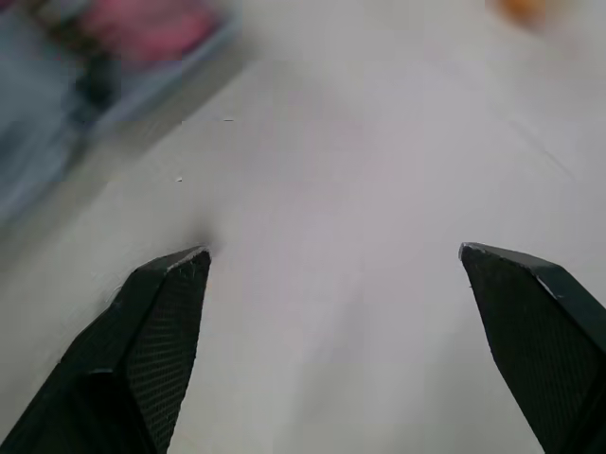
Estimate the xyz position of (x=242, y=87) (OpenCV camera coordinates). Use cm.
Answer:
(-3.9, -9.3, 24.4)

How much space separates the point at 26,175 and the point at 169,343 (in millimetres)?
173

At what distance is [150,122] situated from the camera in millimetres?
214

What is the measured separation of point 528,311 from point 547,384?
1.3 cm

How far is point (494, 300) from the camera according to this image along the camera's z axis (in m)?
0.085

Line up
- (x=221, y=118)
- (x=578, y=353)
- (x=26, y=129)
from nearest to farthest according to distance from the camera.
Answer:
(x=578, y=353)
(x=26, y=129)
(x=221, y=118)

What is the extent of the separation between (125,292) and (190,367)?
0.095 ft

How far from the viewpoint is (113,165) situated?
208mm

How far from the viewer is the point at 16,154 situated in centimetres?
19.0

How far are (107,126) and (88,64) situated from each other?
40mm

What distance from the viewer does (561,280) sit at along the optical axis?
2.71 inches

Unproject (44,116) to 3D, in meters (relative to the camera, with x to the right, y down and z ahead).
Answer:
(-0.139, -0.060, 0.197)

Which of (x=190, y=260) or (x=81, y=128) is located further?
(x=81, y=128)

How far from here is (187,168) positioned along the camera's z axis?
0.221m

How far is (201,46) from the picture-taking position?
8.91 inches

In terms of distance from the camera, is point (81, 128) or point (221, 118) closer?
point (81, 128)

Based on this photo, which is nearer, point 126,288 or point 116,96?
point 126,288

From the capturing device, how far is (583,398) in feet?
0.192

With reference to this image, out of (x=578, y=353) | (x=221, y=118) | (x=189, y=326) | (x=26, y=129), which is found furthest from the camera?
(x=221, y=118)

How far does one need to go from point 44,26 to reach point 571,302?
0.909 feet

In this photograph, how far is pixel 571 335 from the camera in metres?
0.061

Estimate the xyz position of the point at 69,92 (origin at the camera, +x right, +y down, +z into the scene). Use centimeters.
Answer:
(-13.0, -7.6, 20.5)
